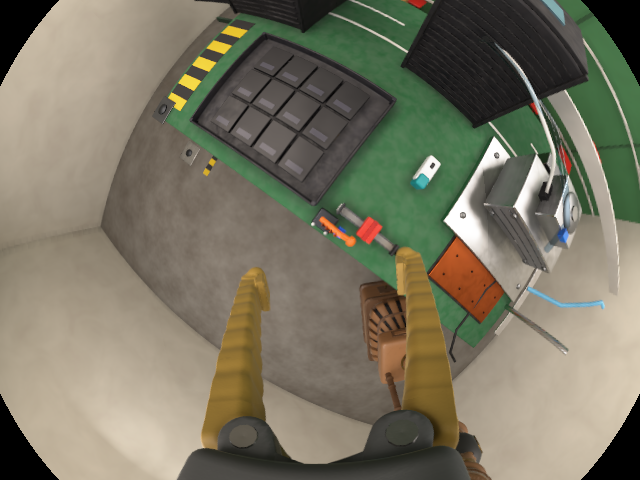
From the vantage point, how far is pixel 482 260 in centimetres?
77.8

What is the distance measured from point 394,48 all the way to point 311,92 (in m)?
0.481

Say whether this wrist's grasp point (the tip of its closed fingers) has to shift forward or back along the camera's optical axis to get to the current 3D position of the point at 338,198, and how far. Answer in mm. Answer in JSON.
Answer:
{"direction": "forward", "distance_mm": 572}

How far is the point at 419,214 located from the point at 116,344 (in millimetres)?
2356

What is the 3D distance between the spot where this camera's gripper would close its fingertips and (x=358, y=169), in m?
0.643

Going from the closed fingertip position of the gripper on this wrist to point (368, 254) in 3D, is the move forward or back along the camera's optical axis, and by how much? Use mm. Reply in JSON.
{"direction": "forward", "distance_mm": 604}

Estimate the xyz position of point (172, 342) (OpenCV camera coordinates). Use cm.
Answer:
(-143.0, 99.4, 156.1)

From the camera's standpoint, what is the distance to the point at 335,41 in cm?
67.1

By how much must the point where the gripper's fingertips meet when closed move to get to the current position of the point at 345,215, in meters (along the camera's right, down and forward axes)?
(0.083, -0.130, 0.563)

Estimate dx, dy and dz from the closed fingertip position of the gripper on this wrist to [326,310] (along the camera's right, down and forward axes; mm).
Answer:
(43, 561, 1522)

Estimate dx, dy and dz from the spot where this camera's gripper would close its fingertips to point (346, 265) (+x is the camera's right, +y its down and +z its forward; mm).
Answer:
(197, 163, 1443)

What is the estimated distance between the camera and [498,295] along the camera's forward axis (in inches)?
32.41

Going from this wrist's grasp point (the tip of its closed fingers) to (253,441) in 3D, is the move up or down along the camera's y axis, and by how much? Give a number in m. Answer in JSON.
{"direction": "down", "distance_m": 0.019}

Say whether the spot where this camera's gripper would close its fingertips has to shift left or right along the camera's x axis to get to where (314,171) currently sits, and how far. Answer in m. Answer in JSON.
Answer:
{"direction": "left", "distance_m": 0.033}

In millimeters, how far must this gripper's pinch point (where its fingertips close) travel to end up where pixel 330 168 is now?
629

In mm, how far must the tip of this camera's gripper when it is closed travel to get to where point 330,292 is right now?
1543

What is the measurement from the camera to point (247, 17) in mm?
644

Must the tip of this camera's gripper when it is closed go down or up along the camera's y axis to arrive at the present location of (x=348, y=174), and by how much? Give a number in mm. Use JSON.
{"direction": "up", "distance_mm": 288}

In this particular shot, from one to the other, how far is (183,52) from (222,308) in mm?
2825

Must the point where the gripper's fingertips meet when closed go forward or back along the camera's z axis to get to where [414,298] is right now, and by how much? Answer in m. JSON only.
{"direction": "back", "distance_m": 0.111}
